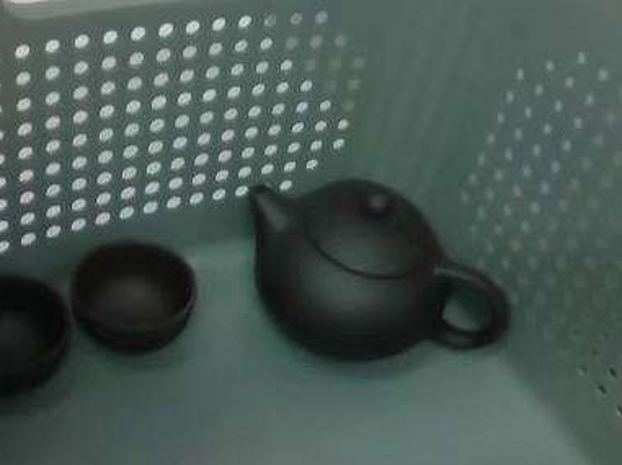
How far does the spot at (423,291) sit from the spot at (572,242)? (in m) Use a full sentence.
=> In the real scene, the spot at (572,242) and the spot at (423,291) are separated by 0.06m, point to point.
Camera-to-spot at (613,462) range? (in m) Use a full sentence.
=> From where the picture was taken, the spot at (613,462) is about 0.38m away.
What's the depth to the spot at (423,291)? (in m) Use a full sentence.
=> The distance between the lens and the spot at (423,291) is 0.39m.
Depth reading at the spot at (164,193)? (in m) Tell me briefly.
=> The depth at the spot at (164,193) is 0.40m.
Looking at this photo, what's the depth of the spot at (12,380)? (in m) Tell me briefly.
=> The spot at (12,380) appears at a camera distance of 0.35m.
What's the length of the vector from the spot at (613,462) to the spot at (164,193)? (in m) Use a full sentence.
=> The segment joining the spot at (613,462) and the spot at (164,193) has a length of 0.20m.
